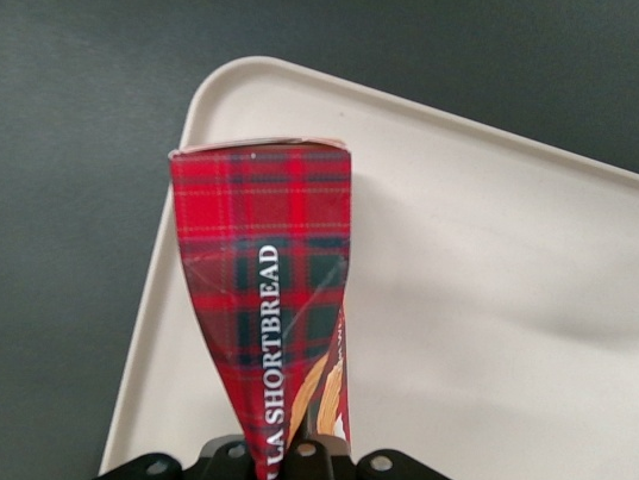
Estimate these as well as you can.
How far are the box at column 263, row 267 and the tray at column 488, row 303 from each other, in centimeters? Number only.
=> 17.6
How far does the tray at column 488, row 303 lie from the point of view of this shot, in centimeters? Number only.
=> 24.7
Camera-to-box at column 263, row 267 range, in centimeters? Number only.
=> 10.7
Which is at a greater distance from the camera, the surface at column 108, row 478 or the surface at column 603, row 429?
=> surface at column 603, row 429
